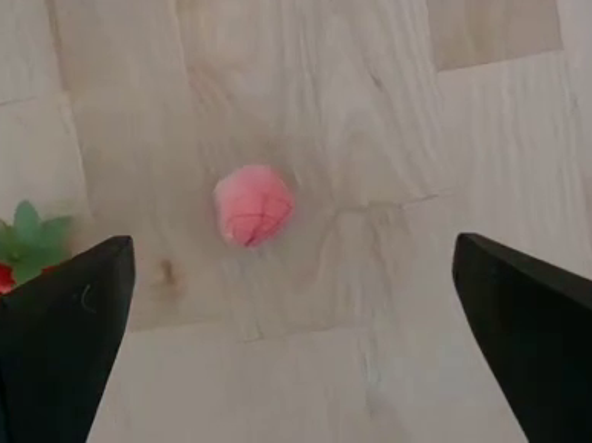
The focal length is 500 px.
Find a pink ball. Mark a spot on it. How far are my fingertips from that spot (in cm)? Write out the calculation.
Where the fingertips would meet: at (292, 254), depth ≈ 10.9 cm
Pink ball: at (254, 205), depth ≈ 16.5 cm
Forward = object depth − fingertip depth = 16.5 − 10.9 = 5.6 cm
Right of the fingertips ≈ -0.7 cm
Down from the fingertips ≈ -0.7 cm
Distance = √(forward² + right² + down²) = √(5.6² + (-0.7)² + (-0.7)²) = 5.7 cm
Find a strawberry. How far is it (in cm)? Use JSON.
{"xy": [11, 257], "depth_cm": 17.1}
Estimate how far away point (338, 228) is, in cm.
18.3
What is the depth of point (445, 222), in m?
0.182
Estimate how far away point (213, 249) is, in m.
0.185
